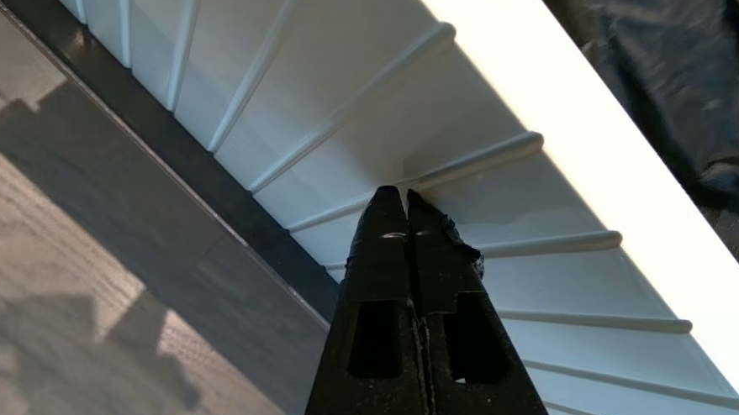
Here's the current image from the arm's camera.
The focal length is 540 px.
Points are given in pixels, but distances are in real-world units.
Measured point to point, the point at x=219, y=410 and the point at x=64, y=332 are 0.138 metres apart.
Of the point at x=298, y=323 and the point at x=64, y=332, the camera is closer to the point at x=64, y=332.
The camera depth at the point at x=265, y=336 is 0.464 metres.
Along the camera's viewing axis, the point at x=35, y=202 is 0.411 metres out.
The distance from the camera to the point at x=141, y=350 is 0.425 metres.
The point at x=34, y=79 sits 0.424 metres from the camera.
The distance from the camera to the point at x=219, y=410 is 0.441 metres.
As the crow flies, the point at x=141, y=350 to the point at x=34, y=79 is 0.231 metres.
